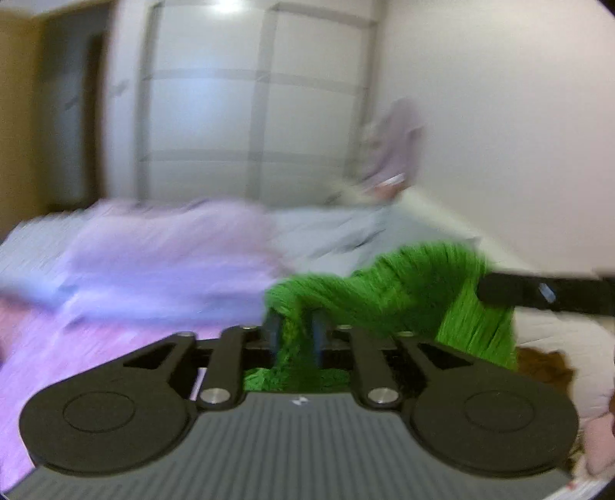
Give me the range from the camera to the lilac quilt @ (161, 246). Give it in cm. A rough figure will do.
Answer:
Around 74 cm.
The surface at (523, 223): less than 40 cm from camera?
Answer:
no
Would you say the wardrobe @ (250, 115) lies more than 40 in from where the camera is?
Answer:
yes
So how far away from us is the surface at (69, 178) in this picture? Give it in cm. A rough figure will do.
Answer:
Somewhere near 214 cm.
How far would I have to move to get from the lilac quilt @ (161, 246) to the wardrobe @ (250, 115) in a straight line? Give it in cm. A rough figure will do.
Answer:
Roughly 150 cm.
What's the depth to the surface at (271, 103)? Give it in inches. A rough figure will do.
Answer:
Roughly 75 in.
